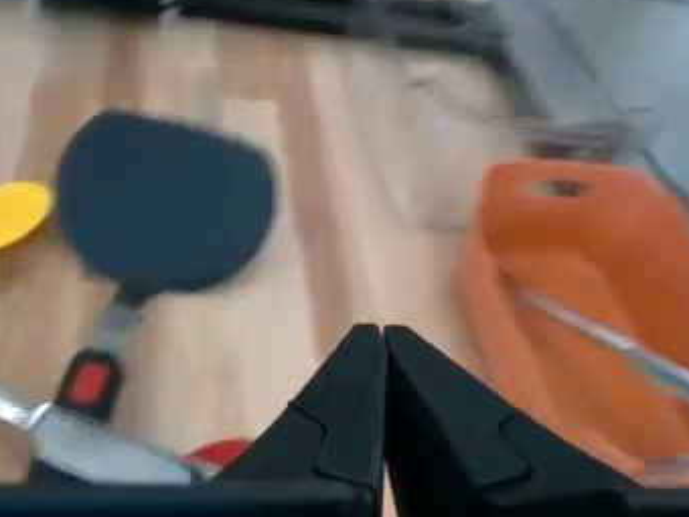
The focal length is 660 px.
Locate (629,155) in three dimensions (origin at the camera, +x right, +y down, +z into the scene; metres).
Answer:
(0.185, -0.067, 0.435)

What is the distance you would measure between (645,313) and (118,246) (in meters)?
0.34

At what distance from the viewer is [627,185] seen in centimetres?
43.8

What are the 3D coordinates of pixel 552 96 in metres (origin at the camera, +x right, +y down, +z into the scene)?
(0.187, -0.147, 0.600)

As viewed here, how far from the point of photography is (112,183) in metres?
0.38

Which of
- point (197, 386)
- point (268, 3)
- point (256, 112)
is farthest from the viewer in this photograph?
point (268, 3)

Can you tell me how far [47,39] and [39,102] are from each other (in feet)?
0.25

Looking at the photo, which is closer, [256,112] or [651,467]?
[651,467]

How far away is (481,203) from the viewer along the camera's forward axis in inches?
15.96

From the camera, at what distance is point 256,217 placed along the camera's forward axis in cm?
39.3

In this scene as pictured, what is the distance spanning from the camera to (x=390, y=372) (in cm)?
8.8

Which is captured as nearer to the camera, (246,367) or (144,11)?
(246,367)

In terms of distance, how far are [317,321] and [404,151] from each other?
0.621 ft

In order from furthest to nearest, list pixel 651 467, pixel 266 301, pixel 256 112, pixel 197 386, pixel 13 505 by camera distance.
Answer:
pixel 256 112
pixel 266 301
pixel 197 386
pixel 651 467
pixel 13 505

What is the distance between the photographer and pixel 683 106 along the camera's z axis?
8.838 ft

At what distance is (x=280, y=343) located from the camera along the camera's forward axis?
372 millimetres

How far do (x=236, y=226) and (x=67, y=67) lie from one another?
203mm

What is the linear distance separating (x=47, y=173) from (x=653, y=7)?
3.60 meters

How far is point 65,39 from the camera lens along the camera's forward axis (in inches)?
19.50

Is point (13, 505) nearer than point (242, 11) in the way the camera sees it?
Yes

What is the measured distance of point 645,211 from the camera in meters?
0.44

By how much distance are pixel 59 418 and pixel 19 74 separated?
0.29 metres

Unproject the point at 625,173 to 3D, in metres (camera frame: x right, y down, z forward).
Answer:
(0.181, -0.055, 0.434)
